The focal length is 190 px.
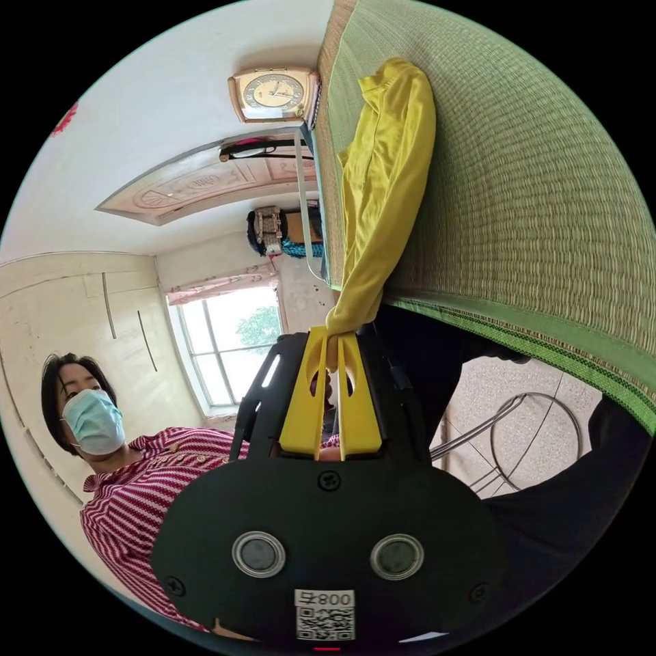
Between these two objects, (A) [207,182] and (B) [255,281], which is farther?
(B) [255,281]

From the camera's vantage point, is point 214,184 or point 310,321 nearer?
point 214,184

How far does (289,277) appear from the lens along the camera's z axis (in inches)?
108.74

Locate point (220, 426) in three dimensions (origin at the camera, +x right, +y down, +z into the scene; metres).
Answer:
(-2.232, 1.844, 3.191)

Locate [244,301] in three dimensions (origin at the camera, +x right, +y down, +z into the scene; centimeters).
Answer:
(-141.3, -52.6, 290.0)

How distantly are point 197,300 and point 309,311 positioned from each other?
1.829 m

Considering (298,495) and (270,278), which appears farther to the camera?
(270,278)

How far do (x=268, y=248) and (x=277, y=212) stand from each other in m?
0.416

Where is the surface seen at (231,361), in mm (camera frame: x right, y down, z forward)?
(-1859, 524, 3258)

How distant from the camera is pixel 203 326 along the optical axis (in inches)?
117.31

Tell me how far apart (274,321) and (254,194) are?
198.9 cm

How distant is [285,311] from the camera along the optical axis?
292.6 cm

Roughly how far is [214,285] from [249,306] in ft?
2.141

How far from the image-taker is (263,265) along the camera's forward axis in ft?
8.676

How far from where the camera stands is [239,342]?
3.155 meters

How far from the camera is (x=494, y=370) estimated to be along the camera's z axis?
615 millimetres

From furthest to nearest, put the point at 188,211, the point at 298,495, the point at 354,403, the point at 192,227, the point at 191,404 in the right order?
the point at 191,404 → the point at 192,227 → the point at 188,211 → the point at 354,403 → the point at 298,495

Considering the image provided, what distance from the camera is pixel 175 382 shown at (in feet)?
8.818

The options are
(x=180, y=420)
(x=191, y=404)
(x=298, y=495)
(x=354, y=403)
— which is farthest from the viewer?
(x=191, y=404)

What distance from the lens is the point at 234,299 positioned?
286.7 centimetres

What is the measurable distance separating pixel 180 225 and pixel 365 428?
8.858ft

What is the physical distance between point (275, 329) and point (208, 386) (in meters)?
1.935

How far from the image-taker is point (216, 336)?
3.064 meters
